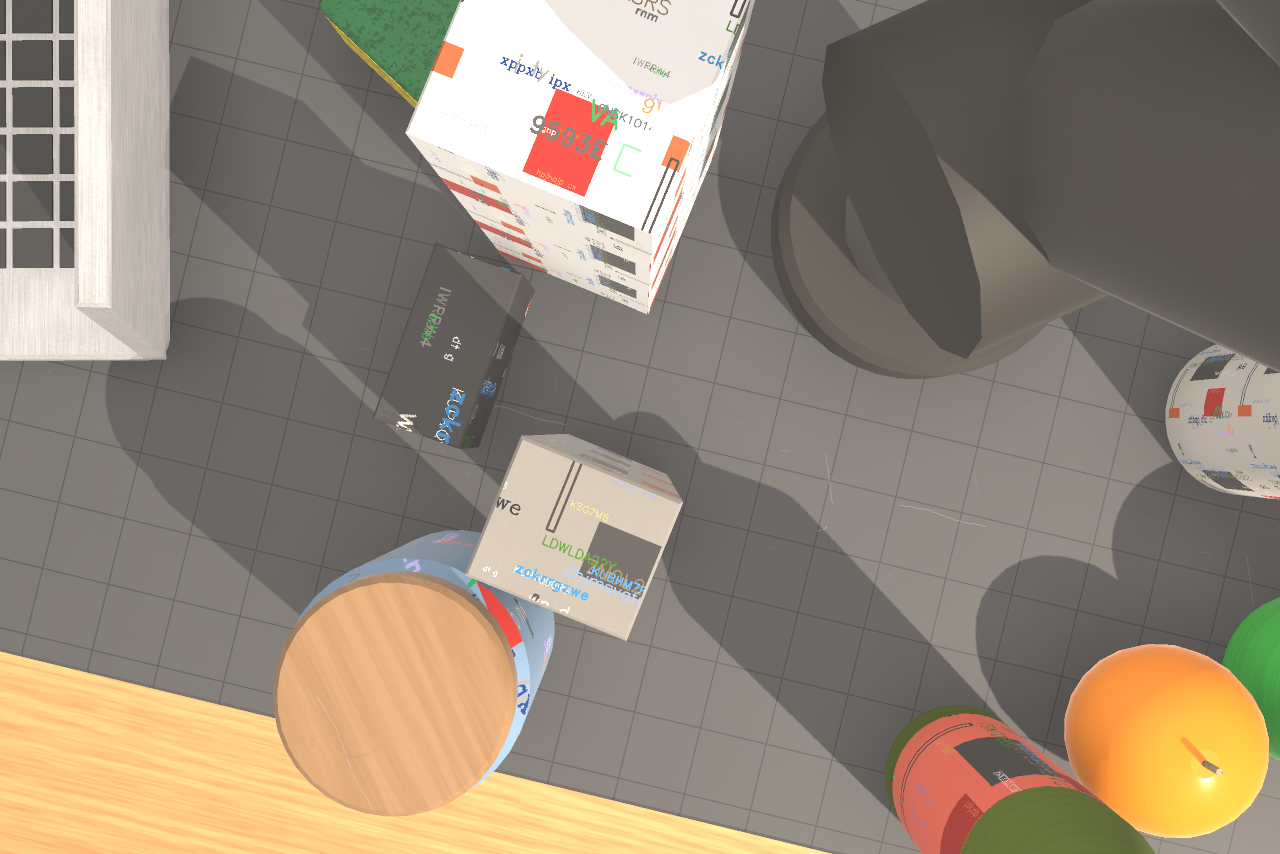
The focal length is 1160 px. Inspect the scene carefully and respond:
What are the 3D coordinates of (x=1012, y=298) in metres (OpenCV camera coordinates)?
(0.090, -0.031, 0.280)

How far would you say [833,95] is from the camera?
321 millimetres

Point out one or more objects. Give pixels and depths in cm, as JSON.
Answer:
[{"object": "jar", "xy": [409, 679], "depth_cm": 34.9}]

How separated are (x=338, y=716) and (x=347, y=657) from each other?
0.018 m

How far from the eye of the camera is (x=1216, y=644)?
479 mm

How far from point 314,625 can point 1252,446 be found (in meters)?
0.325

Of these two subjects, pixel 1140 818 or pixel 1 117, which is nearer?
pixel 1140 818

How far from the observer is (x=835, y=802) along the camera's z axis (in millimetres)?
479

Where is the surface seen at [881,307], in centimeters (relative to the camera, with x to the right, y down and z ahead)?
(9.3, -4.6, 44.4)

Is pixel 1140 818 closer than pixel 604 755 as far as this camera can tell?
Yes

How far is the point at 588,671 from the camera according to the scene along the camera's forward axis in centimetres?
47.9

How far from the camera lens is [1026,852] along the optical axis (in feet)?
1.120

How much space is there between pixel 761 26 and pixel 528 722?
0.304 metres

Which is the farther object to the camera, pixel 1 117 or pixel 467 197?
pixel 1 117

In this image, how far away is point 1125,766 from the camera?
0.421m

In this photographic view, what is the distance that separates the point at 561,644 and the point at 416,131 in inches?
10.07

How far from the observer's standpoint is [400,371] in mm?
428

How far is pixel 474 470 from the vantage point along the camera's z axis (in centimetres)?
47.9
